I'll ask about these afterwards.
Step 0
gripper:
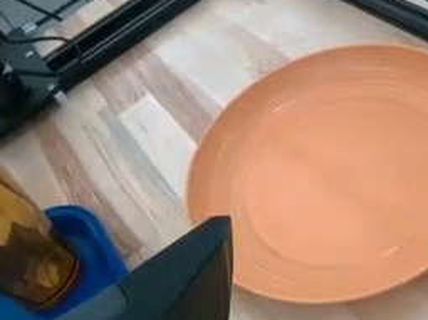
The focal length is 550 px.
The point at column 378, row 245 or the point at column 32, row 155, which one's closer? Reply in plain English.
For the point at column 32, row 155 versus the point at column 378, row 245, closer to the camera is the point at column 378, row 245.
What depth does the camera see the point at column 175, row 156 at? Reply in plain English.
The distance from the camera to the point at column 175, row 156 is 540 mm.
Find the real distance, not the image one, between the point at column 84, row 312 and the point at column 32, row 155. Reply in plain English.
The 3D distance between the point at column 84, row 312 and the point at column 32, row 155 comes to 597 mm.
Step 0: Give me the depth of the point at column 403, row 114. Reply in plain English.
The point at column 403, row 114 is at a depth of 448 mm.
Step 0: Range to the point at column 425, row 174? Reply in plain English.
By my estimate, the point at column 425, row 174 is 405 mm from the camera.
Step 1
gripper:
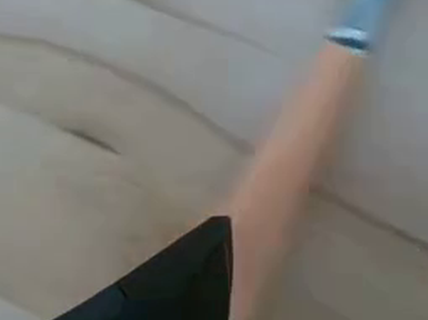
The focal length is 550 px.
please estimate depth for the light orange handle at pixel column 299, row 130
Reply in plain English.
The light orange handle at pixel column 299, row 130 lies at roughly 130 mm from the camera.
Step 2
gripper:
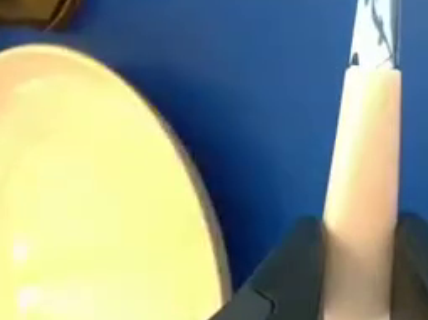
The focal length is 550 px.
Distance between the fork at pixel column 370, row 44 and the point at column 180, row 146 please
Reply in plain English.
The direct distance between the fork at pixel column 370, row 44 and the point at column 180, row 146 works out to 151 mm.
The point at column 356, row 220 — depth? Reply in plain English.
Relative to the camera, the point at column 356, row 220 sits at a depth of 99 mm.
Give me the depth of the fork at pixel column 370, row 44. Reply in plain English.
The distance from the camera to the fork at pixel column 370, row 44 is 103 mm.
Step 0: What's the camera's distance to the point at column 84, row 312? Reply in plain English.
Measured from the camera, the point at column 84, row 312 is 72 mm away.
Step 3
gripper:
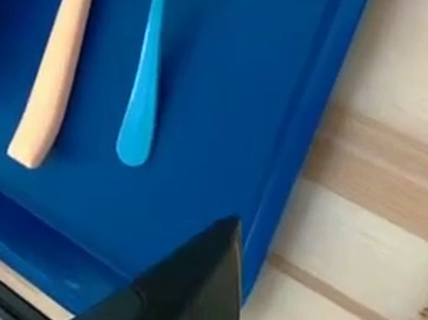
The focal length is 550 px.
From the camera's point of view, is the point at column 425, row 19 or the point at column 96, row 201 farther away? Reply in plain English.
Out of the point at column 96, row 201 and the point at column 425, row 19, the one further from the camera is the point at column 96, row 201.
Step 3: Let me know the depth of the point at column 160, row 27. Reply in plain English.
Relative to the camera, the point at column 160, row 27 sits at a depth of 269 mm.
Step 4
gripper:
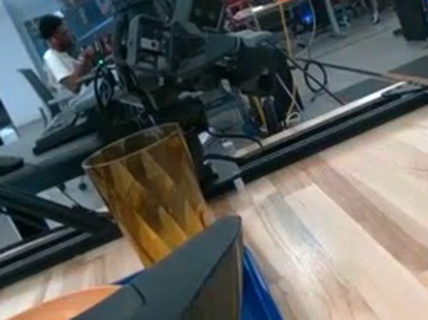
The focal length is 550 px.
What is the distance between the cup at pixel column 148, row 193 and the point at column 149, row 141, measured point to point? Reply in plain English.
The 3D distance between the cup at pixel column 148, row 193 and the point at column 149, row 141 comes to 74 mm.
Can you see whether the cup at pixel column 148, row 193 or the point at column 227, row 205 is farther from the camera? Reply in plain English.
From the camera's viewpoint, the farther of the cup at pixel column 148, row 193 and the point at column 227, row 205 is the point at column 227, row 205.
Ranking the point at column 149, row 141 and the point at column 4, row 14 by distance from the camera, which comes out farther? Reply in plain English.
Comparing the point at column 149, row 141 with the point at column 4, row 14, the object at greater depth is the point at column 4, row 14.
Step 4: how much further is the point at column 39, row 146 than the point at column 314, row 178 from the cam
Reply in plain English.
The difference in camera distance, the point at column 39, row 146 minus the point at column 314, row 178, is 615 mm.
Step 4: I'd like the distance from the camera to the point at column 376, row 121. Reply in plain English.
The camera is separated from the point at column 376, row 121 by 797 mm.
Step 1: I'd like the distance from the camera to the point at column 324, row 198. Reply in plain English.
The z-distance from the camera to the point at column 324, row 198 is 129 mm.
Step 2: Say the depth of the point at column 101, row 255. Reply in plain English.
The depth of the point at column 101, row 255 is 321 mm.
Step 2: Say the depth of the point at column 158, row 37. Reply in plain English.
The distance between the lens and the point at column 158, row 37 is 293 mm.
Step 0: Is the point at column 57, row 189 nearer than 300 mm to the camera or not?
Nope.
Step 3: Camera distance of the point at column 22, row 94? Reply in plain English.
Measured from the camera, the point at column 22, row 94 is 328 mm away.
